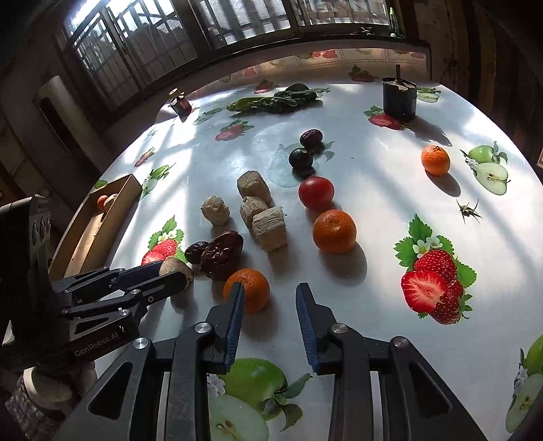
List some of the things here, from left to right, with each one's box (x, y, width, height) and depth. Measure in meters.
dark round fruit: [184, 241, 25, 24], 0.180 m
beige cylindrical chunk: [201, 196, 29, 30], 0.191 m
orange fruit: [223, 268, 47, 46], 0.130 m
beige cylindrical chunk: [237, 171, 35, 33], 0.187 m
dark round fruit: [288, 148, 25, 21], 0.212 m
red tomato: [298, 176, 36, 34], 0.169 m
dark round fruit: [300, 129, 23, 23], 0.236 m
orange fruit: [313, 209, 43, 44], 0.140 m
black cup: [382, 77, 35, 45], 0.213 m
orange fruit: [421, 145, 29, 31], 0.151 m

